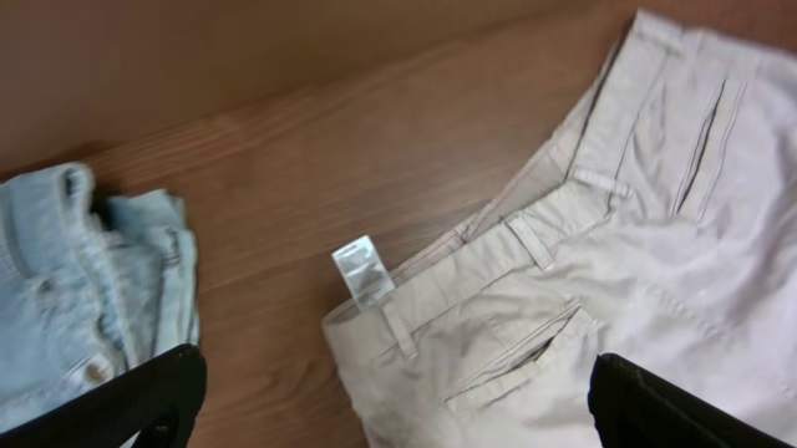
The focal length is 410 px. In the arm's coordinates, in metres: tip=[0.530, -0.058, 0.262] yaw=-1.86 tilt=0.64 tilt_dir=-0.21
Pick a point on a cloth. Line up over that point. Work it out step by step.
Cloth: at (624, 256)
Going straight down, the gripper lands at: (416, 317)
Offset right in the picture ≈ 0.182 m
Offset up in the picture ≈ 0.053 m
Picture right, in the arm's axes = (cos(yaw), sin(yaw)) = (cos(-1.86), sin(-1.86)) = (-0.285, -0.958)
Picture up, in the arm's axes = (-sin(yaw), cos(yaw)) = (0.958, -0.285)
Move = offset right × picture right + offset up × picture up = 0.182 × (-0.285, -0.958) + 0.053 × (0.958, -0.285) = (-0.001, -0.189) m
New position = tip + move = (0.530, -0.058) + (-0.001, -0.189) = (0.529, -0.247) m
Length of the move = √((-0.001)² + (-0.189)²) = 0.189 m
Lined up already (within 0.02 m)? 0.189 ≥ 0.02, so no
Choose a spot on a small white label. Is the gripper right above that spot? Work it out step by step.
Small white label: at (358, 261)
Going straight down, the gripper lands at: (416, 317)
Offset right in the picture ≈ -0.053 m
Offset up in the picture ≈ 0.049 m
Picture right, in the arm's axes = (cos(yaw), sin(yaw)) = (cos(-1.86), sin(-1.86)) = (-0.285, -0.958)
Picture up, in the arm's axes = (-sin(yaw), cos(yaw)) = (0.958, -0.285)
Move = offset right × picture right + offset up × picture up = -0.053 × (-0.285, -0.958) + 0.049 × (0.958, -0.285) = (0.062, 0.037) m
New position = tip + move = (0.530, -0.058) + (0.062, 0.037) = (0.592, -0.021) m
Length of the move = √(0.062² + 0.037²) = 0.072 m
Lined up (within 0.02 m)? 0.072 ≥ 0.02, so no
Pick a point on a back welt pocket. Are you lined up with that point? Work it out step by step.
Back welt pocket: at (518, 365)
Going straight down, the gripper lands at: (416, 317)
Offset right in the picture ≈ 0.087 m
Offset up in the picture ≈ -0.039 m
Picture right, in the arm's axes = (cos(yaw), sin(yaw)) = (cos(-1.86), sin(-1.86)) = (-0.285, -0.958)
Picture up, in the arm's axes = (-sin(yaw), cos(yaw)) = (0.958, -0.285)
Move = offset right × picture right + offset up × picture up = 0.087 × (-0.285, -0.958) + (-0.039) × (0.958, -0.285) = (-0.062, -0.072) m
New position = tip + move = (0.530, -0.058) + (-0.062, -0.072) = (0.468, -0.130) m
Length of the move = √((-0.062)² + (-0.072)²) = 0.095 m
Lined up (within 0.02 m)? 0.095 ≥ 0.02, so no
